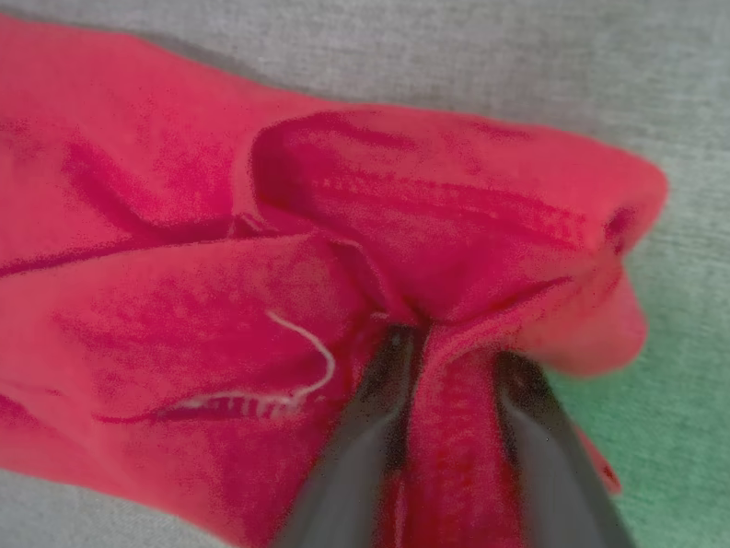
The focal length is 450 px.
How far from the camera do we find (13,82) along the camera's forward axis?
0.120 meters

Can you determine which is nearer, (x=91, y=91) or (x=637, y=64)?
(x=637, y=64)

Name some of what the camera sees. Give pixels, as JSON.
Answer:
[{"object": "loose white thread", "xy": [330, 365]}]

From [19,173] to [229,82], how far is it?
0.059 meters

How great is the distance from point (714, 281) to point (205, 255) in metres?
0.102

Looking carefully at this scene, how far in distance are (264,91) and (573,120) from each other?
0.064 metres

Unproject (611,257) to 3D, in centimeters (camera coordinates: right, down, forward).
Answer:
(4.5, -0.3, 7.8)

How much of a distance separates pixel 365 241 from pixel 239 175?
0.029 metres

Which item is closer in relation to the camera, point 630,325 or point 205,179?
point 630,325

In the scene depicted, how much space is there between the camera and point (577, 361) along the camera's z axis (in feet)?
0.283

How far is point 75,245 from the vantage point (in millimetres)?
120

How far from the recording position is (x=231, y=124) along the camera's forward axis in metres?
0.100

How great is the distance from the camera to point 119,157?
11.4 cm

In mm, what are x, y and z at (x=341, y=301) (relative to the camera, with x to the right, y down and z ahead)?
(-5, 6, 100)

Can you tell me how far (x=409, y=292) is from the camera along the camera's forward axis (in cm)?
9.4

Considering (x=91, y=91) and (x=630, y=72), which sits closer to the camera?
(x=630, y=72)

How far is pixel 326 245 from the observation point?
97mm

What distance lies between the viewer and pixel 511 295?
3.34 inches
